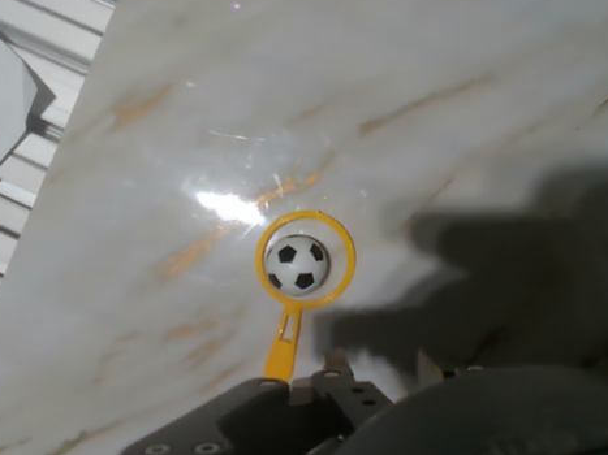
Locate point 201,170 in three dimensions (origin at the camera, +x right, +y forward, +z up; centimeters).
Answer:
(-6.3, 35.8, 3.5)

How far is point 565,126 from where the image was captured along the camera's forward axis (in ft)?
1.164

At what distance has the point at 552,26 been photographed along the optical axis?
1.160 ft

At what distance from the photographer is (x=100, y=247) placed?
35.9cm

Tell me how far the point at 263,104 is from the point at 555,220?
0.613ft

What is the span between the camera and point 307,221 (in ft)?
1.171

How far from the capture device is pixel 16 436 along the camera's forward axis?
0.360 m

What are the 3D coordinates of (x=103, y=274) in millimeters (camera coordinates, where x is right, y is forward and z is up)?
(-124, 359, -29)

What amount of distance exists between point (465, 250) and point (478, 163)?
0.172 ft

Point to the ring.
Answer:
(302, 280)

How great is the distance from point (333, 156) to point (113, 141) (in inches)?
5.34

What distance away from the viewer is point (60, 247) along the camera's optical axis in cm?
36.0

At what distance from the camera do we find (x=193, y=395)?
0.359 m

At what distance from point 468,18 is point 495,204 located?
0.366 feet

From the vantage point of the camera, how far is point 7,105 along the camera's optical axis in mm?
356
